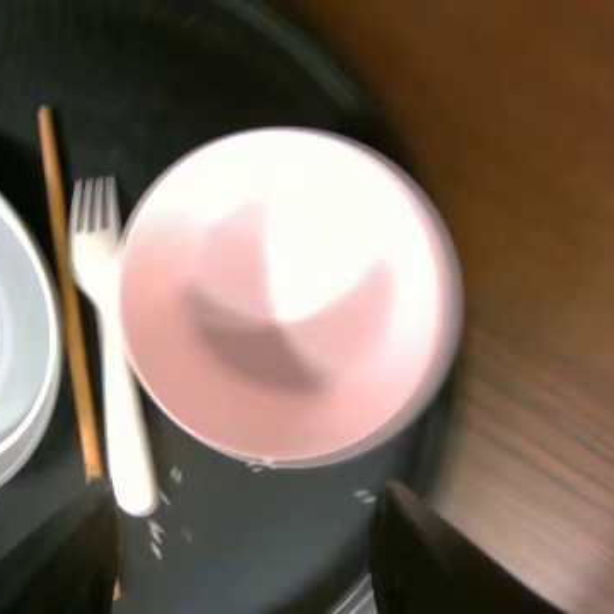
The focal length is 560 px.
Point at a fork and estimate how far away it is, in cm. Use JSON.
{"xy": [96, 212], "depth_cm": 24.5}
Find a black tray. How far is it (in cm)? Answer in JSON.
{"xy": [167, 74], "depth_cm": 23.0}
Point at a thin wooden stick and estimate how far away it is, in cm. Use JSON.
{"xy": [50, 152], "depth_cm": 24.5}
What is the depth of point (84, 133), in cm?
24.2
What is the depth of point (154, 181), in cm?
23.9
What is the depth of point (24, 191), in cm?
25.2
